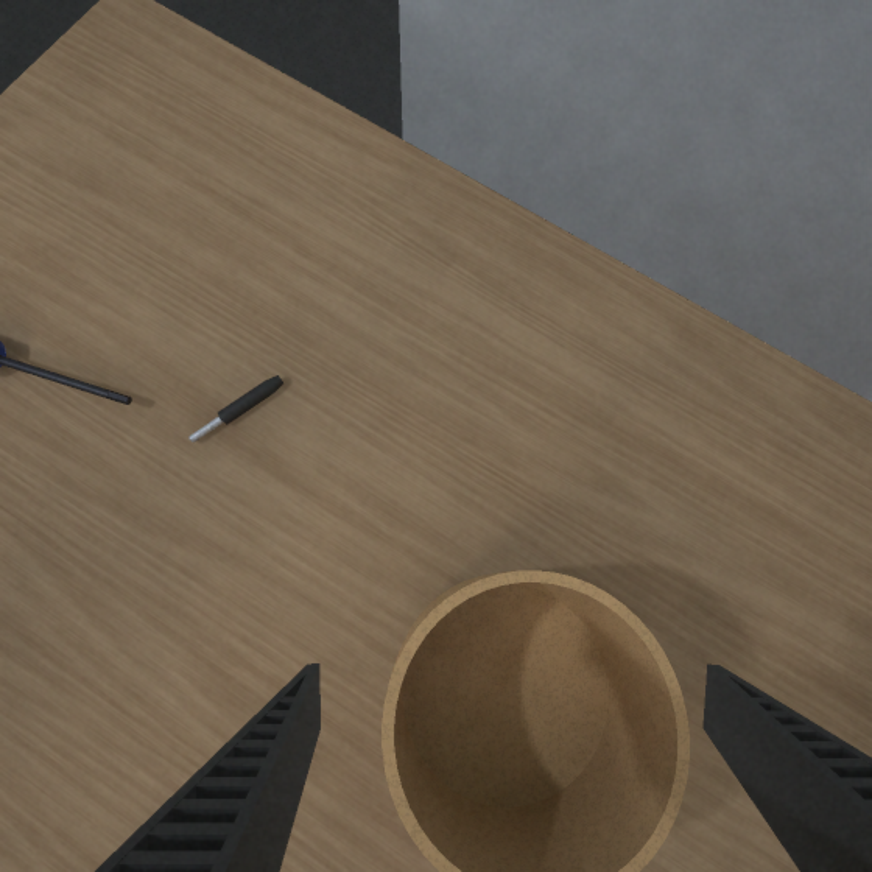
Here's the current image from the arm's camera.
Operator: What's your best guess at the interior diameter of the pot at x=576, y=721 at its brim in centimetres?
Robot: 9.4
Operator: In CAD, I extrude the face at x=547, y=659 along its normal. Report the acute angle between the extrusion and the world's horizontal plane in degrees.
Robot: 90
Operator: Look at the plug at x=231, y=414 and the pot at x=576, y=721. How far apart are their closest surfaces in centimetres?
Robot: 12.9
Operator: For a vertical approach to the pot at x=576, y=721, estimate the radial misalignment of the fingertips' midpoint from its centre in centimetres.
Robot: 2.7
